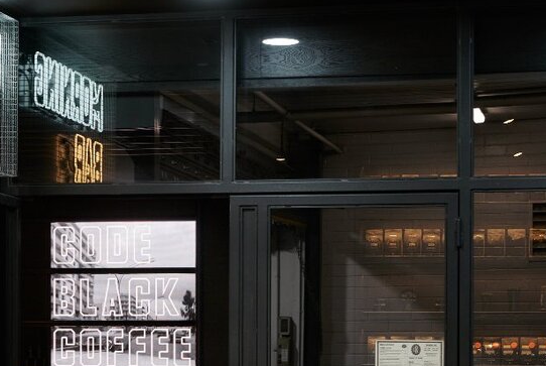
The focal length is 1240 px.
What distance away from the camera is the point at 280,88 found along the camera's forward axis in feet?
19.3

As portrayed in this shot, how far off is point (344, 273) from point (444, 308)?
48cm

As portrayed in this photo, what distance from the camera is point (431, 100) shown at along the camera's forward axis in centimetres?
576

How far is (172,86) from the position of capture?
5977mm

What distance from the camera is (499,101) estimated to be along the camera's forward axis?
5.72 metres

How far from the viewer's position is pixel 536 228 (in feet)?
18.5

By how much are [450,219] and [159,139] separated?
1434mm

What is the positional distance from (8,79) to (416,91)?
6.36 ft

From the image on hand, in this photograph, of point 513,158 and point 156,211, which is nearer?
point 513,158

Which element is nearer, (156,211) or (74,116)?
(74,116)

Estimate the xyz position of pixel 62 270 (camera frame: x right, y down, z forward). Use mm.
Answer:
(-1603, 668, 9415)

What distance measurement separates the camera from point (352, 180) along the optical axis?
576cm

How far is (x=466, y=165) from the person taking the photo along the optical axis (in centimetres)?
567

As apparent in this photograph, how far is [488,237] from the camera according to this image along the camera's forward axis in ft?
18.6

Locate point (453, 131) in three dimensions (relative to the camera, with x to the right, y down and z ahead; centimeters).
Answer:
(82, -23, 571)

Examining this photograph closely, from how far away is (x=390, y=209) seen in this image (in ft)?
18.8

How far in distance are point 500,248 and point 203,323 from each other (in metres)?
4.12

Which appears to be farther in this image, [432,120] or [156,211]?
[156,211]

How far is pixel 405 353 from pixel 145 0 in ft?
6.65

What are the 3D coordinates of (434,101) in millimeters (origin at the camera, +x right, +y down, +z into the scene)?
(742, -374, 5754)

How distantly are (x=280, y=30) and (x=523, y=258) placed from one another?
5.08ft
